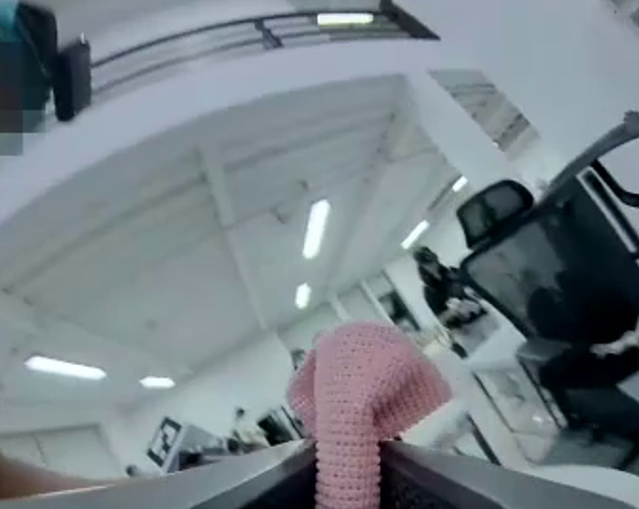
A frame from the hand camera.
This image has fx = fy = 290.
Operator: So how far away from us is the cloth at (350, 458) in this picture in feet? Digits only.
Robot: 0.2
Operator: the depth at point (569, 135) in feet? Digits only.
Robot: 6.0
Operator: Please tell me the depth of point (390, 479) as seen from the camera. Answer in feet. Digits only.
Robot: 0.2
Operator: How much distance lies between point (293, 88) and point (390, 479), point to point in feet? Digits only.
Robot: 6.8
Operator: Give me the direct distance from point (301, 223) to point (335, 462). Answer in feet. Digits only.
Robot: 11.7
